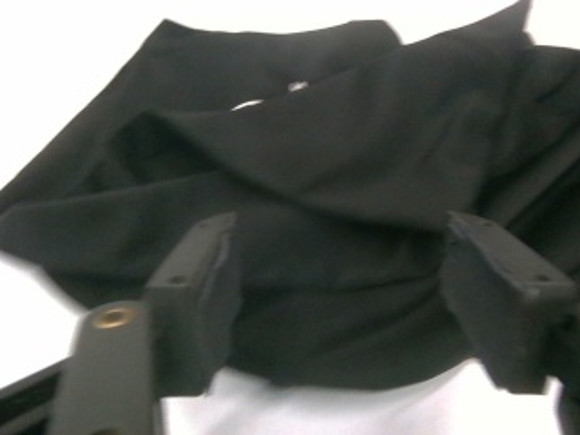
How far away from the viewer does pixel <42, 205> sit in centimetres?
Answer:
13.9 cm
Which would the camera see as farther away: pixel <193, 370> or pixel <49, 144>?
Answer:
pixel <49, 144>
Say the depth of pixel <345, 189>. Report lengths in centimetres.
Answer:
15.4 cm
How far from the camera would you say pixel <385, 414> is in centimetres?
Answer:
12.1 cm
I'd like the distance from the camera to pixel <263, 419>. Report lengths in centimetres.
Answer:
12.6 cm
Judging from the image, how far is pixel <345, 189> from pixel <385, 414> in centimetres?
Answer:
8.0 cm
